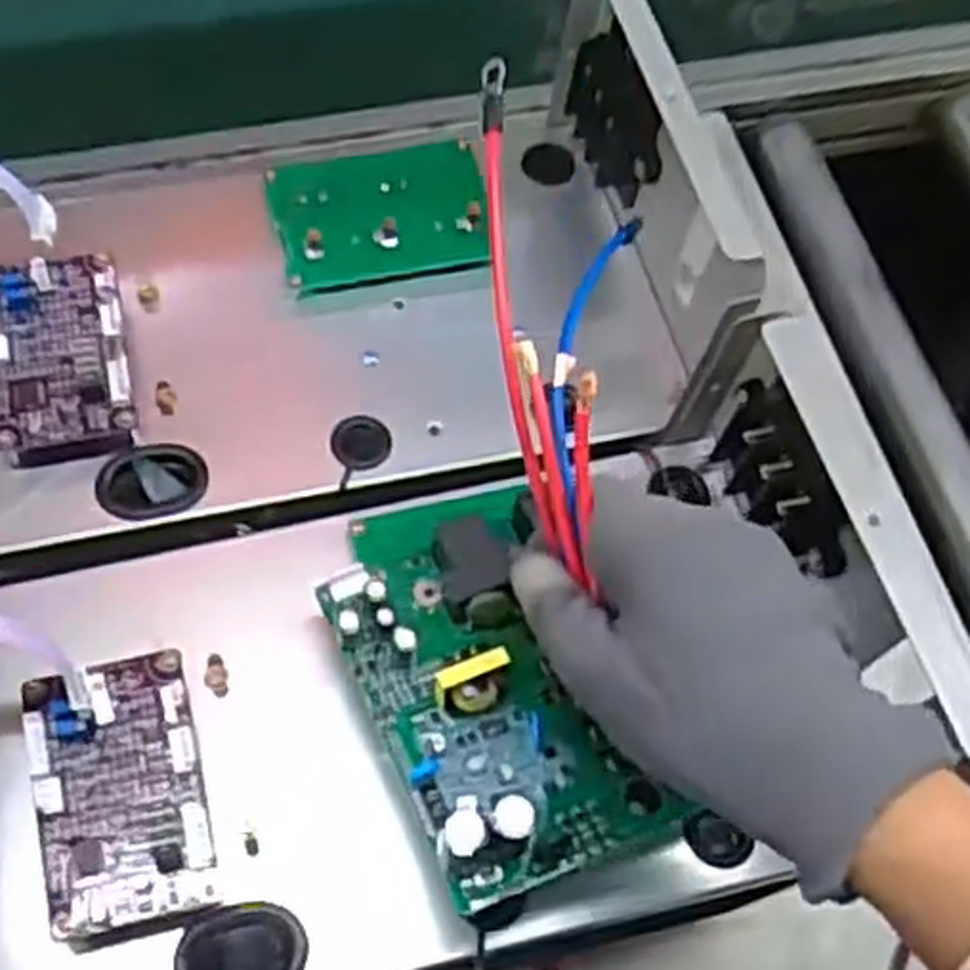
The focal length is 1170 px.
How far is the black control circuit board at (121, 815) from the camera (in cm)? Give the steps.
Endpoints: (97, 664), (139, 926)
Physical size ≈ 9.5 cm
Apparent size = sqrt((139 - 97)^2 + (926 - 664)^2) = 265 px
Distance from the camera = focal length * physical size / apparent size = 1170 * 9.5 / 265 = 41.9 cm
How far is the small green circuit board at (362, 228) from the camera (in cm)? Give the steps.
Endpoints: (272, 231), (485, 195)
Physical size ≈ 10.3 cm
Apparent size = sqrt((485 - 272)^2 + (231 - 195)^2) = 216 px
Distance from the camera = focal length * physical size / apparent size = 1170 * 10.3 / 216 = 55.8 cm
